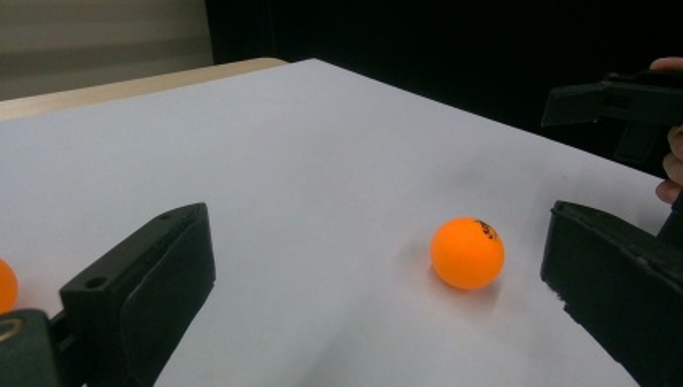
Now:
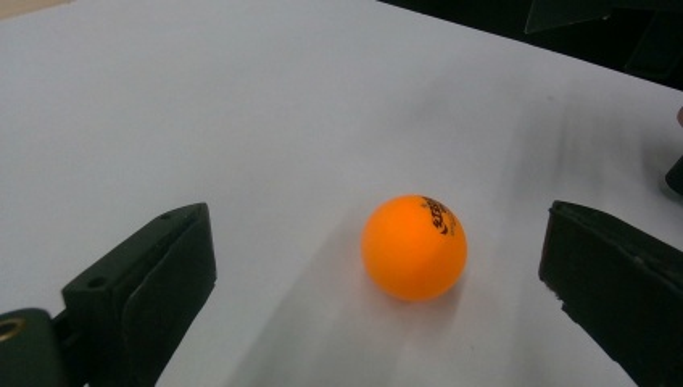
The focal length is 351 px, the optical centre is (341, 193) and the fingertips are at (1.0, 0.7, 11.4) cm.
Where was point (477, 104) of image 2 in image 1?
[507, 176]
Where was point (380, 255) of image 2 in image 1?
[446, 251]
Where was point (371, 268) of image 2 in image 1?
[437, 263]
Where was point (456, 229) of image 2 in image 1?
[498, 239]
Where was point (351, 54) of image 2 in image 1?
[407, 134]
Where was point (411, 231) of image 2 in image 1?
[468, 235]
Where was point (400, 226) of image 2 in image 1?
[459, 233]
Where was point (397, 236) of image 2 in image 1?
[459, 238]
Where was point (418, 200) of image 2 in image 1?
[471, 219]
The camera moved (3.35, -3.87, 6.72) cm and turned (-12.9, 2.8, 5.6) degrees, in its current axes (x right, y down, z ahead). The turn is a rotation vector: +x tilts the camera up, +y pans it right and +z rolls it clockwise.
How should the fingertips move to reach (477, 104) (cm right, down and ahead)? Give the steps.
In image 1: (507, 176)
Lens distortion: small
Without the rotation = (507, 176) rotated by (12.9, -2.8, -5.6) degrees = (487, 80)
Shift in y = 80 − 104 = -24 px
Pixels from centre = 80 − 193 = -113 px
Depth = (focal length × move down − pixels from centre × move ahead) ÷ shift = (351 × (-3.87) − (-113) × 6.72) ÷ (-24) = (-1358.37 − (-759.36)) ÷ (-24) = -599.01 ÷ (-24) = 25.0 cm
Right of the camera = (x − centre x) × depth ÷ focal length = (477 − 341) × 25.0 ÷ 351 = 9.7 cm
Down from the camera = (y − centre y) × depth ÷ focal length = (104 − 193) × 25.0 ÷ 351 = -6.3 cm
Offset = (right, down, depth) − fingertips = (9.7, -6.3, 25.0) − (1.0, 0.7, 11.4) = (8.7, -7.0, 13.6) cm
If I closed now, would that point be between the fingertips? no
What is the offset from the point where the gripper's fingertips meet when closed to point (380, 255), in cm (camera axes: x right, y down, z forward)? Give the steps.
In image 1: (446, 251)
Lens distortion: small
Without the rotation = (446, 251) rotated by (12.9, -2.8, -5.6) degrees = (428, 162)
Shift in y = 162 − 255 = -93 px
Pixels from centre = 162 − 193 = -31 px
Depth = (focal length × move down − pixels from centre × move ahead) ÷ shift = (351 × (-3.87) − (-31) × 6.72) ÷ (-93) = (-1358.37 − (-208.32)) ÷ (-93) = -1150.05 ÷ (-93) = 12.4 cm
Right of the camera = (x − centre x) × depth ÷ focal length = (380 − 341) × 12.4 ÷ 351 = 1.4 cm
Down from the camera = (y − centre y) × depth ÷ focal length = (255 − 193) × 12.4 ÷ 351 = 2.2 cm
Offset = (right, down, depth) − fingertips = (1.4, 2.2, 12.4) − (1.0, 0.7, 11.4) = (0.4, 1.5, 1.0) cm
If I closed now, would that point be between the fingertips? maybe
